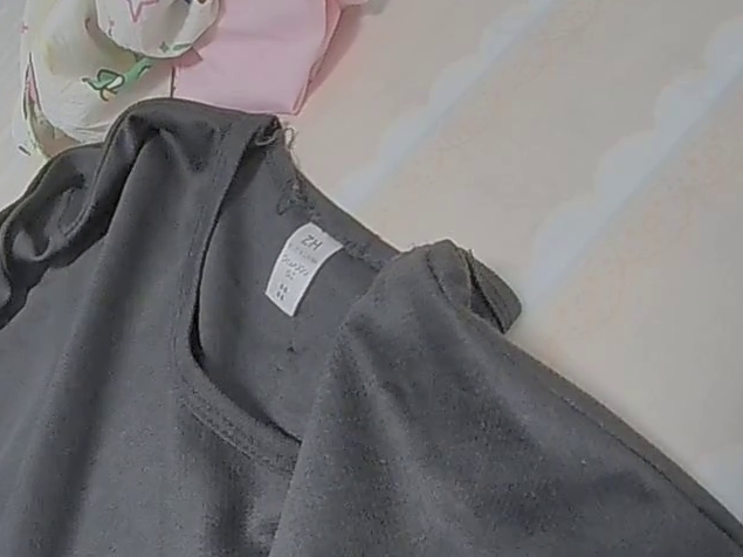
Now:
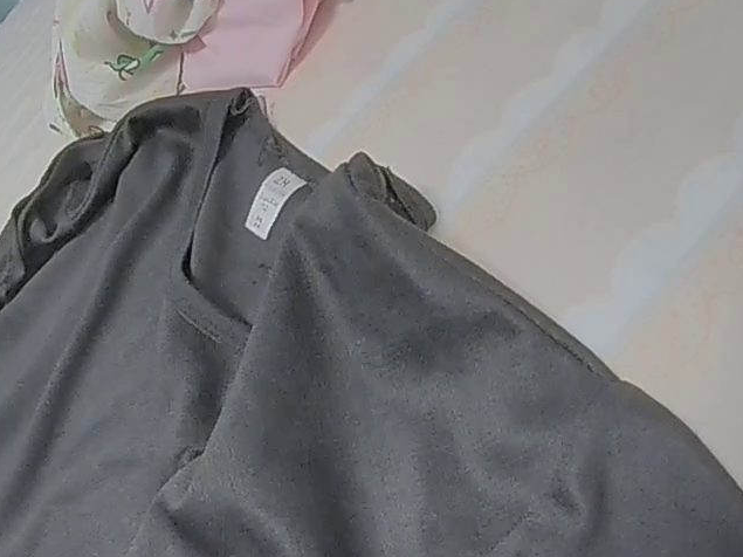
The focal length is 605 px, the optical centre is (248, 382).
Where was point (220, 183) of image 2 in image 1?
[230, 230]
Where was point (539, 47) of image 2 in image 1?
[634, 89]
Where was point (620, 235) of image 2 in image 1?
out of view
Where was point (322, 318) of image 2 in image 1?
[388, 452]
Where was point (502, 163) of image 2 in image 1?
[603, 243]
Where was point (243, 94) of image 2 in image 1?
[271, 123]
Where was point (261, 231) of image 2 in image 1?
[286, 304]
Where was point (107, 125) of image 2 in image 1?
[91, 141]
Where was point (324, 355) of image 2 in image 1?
[393, 501]
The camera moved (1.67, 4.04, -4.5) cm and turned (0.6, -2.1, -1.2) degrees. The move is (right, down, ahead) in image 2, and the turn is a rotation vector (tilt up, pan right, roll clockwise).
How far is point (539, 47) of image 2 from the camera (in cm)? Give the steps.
In image 1: (634, 89)
Lens distortion: too large to triangulate
Depth by eye ≈ 19.8 cm
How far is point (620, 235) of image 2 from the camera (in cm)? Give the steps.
In image 1: out of view, so can't triangulate
Depth by eye ≈ 15.4 cm
